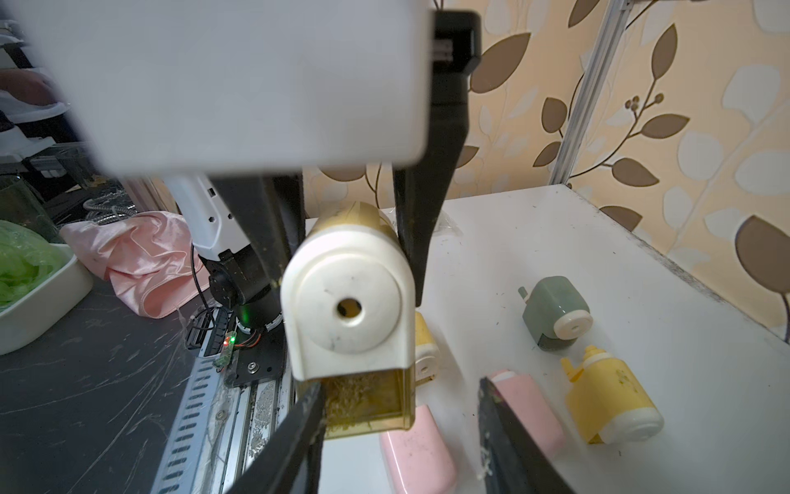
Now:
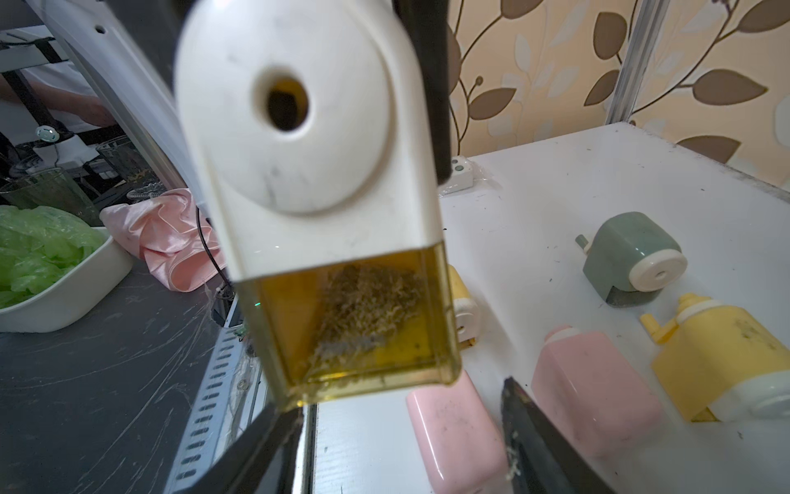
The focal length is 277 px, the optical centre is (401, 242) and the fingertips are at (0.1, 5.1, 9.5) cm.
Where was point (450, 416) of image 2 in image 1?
[415, 444]
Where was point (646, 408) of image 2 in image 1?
[555, 435]
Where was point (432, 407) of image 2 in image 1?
[401, 437]
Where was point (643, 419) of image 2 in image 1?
[553, 444]
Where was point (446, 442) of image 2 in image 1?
[410, 465]
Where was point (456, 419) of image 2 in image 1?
[419, 447]
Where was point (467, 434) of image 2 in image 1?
[427, 458]
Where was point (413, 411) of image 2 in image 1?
[384, 443]
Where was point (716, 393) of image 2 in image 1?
[603, 422]
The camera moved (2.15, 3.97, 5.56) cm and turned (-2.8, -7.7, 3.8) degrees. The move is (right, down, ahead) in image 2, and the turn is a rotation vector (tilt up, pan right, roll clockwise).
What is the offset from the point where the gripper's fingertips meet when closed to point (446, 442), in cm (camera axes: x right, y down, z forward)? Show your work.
Match in image 1: (410, 465)
Lens distortion: small
Corrected for the turn = (410, 465) rotated by (2.8, 7.7, -3.8) degrees = (461, 445)
Shift in x = 461 - 446 = 15 px
Pixels from centre = 461 - 401 = 60 px
Depth = (focal length * move right - pixels from centre * move ahead) / shift = (277 * 2.15 - 60 * 5.56) / 15 = (595.55 - 333.6) / 15 = 261.95 / 15 = 17.5 cm
Right of the camera: about 2.8 cm
Down from the camera: about 11.8 cm
Offset = (right, down, depth) - fingertips = (2.8, 11.8, 17.5) - (0.1, 5.1, 9.5) = (2.7, 6.7, 8.0) cm
Between the fingers? no
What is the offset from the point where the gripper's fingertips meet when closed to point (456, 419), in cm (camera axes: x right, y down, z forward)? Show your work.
Match in image 1: (419, 447)
Lens distortion: small, but non-square pixels can throw off triangulation
Depth: about 18.7 cm
Right of the camera: about 3.7 cm
Down from the camera: about 11.2 cm
Offset = (right, down, depth) - fingertips = (3.7, 11.2, 18.7) - (0.1, 5.1, 9.5) = (3.6, 6.1, 9.2) cm
Between the fingers? no
